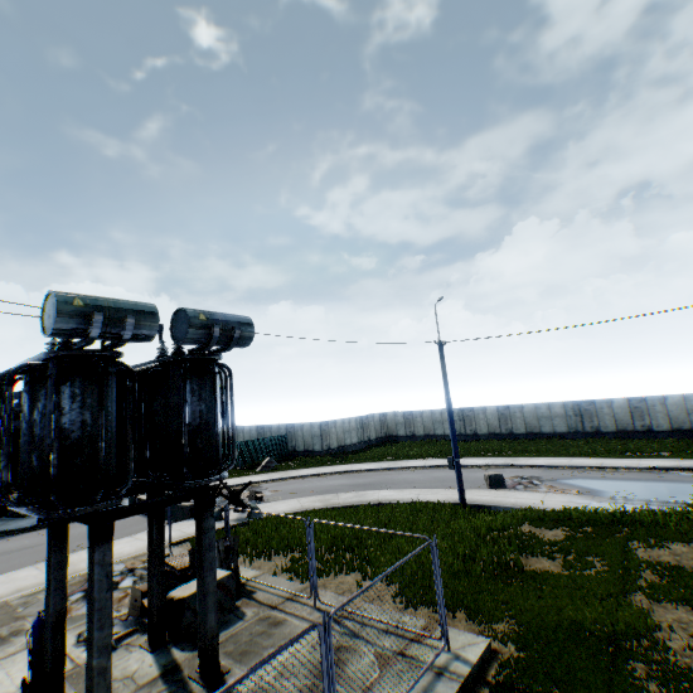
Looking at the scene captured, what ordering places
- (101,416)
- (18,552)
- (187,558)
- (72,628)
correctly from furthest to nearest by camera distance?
(18,552), (187,558), (72,628), (101,416)

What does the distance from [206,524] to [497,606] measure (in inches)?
284

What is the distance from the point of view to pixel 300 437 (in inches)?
1674

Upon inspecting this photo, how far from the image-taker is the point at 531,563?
41.0 ft

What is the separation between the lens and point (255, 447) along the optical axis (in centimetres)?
4014

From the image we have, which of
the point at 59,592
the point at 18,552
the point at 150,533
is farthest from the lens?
the point at 18,552

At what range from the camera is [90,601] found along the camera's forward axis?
699cm

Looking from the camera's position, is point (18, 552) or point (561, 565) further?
point (18, 552)

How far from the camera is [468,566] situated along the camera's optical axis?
12.1m

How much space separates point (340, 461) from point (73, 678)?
29.3 meters

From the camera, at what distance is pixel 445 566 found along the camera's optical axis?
1181 centimetres

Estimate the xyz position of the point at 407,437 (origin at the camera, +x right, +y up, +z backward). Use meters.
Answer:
(7.05, -10.86, -48.87)

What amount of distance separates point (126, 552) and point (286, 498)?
9.96m

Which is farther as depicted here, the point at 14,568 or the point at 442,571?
the point at 14,568

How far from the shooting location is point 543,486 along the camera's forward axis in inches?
893

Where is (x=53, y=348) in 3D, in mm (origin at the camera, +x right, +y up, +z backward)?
(-6140, -54, -8098)

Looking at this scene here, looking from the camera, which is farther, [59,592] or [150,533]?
[150,533]

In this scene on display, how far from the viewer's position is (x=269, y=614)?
1074 centimetres

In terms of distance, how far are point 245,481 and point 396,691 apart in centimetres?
2448

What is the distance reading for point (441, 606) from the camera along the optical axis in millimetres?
8854

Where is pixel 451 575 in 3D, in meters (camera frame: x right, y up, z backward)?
(2.86, -6.33, -11.64)

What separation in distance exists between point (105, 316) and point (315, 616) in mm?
8873

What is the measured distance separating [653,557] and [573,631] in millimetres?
4106
